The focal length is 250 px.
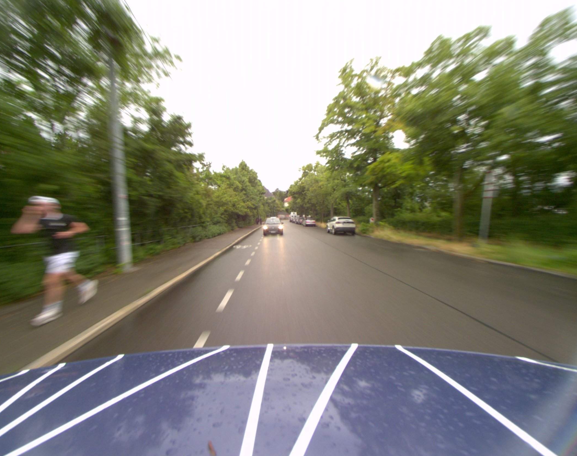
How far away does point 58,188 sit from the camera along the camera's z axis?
5.03 metres

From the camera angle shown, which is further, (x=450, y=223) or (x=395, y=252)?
(x=450, y=223)

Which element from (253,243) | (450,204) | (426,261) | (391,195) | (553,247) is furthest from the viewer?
(391,195)

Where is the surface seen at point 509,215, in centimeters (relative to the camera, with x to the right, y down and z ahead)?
(1266, -76, 1544)

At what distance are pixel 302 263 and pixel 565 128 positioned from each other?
9007mm

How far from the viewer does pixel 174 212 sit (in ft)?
37.6

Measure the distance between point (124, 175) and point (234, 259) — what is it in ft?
16.4

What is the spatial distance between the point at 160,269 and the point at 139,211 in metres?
2.20

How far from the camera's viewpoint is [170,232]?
39.8ft

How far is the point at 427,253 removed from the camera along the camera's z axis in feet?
36.6

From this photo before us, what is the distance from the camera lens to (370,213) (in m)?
32.2

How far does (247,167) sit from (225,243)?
110ft

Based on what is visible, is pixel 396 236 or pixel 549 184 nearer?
pixel 549 184

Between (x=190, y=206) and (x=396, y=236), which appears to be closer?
(x=190, y=206)

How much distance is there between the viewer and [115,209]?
26.0 ft

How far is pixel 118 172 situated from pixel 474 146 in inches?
513

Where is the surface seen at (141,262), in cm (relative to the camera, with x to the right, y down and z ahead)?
(-540, 126, 872)

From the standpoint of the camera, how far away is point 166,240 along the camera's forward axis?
1141 cm

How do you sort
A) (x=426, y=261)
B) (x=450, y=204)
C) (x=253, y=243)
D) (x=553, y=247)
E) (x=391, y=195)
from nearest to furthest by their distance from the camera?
(x=426, y=261) → (x=553, y=247) → (x=253, y=243) → (x=450, y=204) → (x=391, y=195)

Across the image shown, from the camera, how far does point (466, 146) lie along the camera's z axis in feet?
34.1

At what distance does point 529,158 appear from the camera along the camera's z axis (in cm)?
825

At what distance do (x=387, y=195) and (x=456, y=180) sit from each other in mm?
15232

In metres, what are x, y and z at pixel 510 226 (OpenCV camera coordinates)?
(10.38, -0.08, 12.61)
